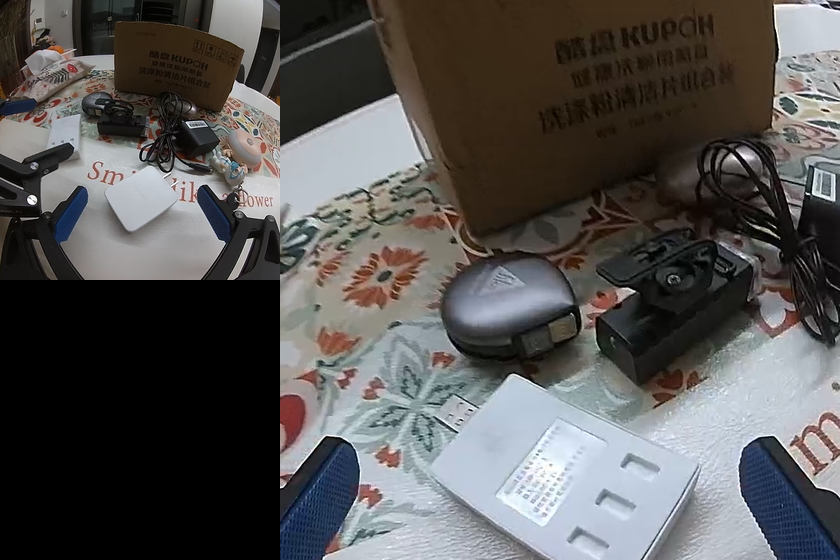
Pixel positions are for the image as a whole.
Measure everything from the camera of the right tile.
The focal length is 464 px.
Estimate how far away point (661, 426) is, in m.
0.154
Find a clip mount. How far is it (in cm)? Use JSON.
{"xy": [672, 306], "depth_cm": 15.9}
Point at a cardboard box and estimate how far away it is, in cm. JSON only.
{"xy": [585, 75], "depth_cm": 20.8}
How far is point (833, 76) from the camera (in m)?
0.373
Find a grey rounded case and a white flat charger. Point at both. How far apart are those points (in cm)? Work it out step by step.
Grey rounded case: at (508, 306), depth ~ 17.5 cm
White flat charger: at (563, 486), depth ~ 12.9 cm
Difference across the image ~ 5.6 cm
Depth difference = 17.5 - 12.9 = 4.6 cm
Straight-line distance = sqrt(difference across the image**2 + depth difference**2) = sqrt(5.6**2 + 4.6**2) = 7.2 cm
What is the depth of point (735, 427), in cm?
14.8
